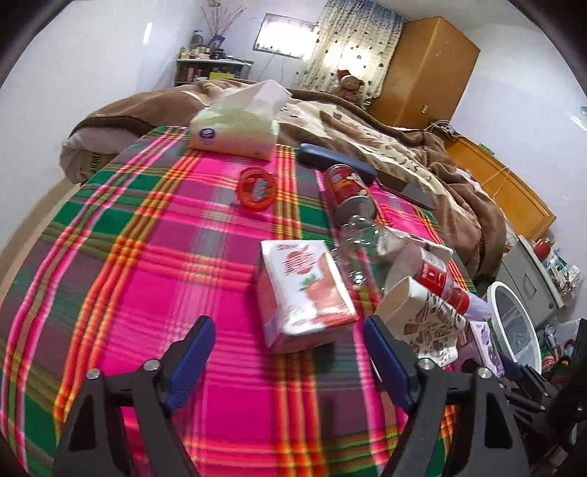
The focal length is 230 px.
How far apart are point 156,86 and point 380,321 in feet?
7.421

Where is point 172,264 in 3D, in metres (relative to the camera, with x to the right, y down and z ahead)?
(-0.092, 0.006, 0.159)

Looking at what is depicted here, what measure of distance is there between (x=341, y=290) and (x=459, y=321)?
11.5 centimetres

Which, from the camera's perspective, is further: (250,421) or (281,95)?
(281,95)

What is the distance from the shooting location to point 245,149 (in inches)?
11.99

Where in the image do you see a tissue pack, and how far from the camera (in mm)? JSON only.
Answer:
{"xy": [234, 132], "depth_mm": 284}

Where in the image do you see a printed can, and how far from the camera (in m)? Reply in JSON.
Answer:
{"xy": [349, 183], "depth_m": 0.245}

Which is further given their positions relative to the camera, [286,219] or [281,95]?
[281,95]

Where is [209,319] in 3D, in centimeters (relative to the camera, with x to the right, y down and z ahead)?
(-4.1, 3.1, 10.6)

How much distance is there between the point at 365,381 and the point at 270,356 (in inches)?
2.83

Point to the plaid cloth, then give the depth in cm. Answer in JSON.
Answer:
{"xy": [146, 275], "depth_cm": 14.4}

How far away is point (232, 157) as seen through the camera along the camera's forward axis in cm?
30.5

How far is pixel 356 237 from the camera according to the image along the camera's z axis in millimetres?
167

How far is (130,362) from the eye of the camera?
0.101 meters

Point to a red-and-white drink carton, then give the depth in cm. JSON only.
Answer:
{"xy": [304, 289], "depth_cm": 13.9}

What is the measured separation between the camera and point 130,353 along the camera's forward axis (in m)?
0.104

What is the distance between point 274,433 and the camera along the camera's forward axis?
0.101 m

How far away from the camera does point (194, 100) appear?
484 mm

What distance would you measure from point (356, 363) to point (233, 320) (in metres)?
0.094

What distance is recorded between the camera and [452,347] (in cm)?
15.1

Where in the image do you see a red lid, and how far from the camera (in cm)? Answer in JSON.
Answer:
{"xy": [256, 187], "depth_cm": 22.0}

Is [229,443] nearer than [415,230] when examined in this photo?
Yes

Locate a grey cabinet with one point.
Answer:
[531,271]
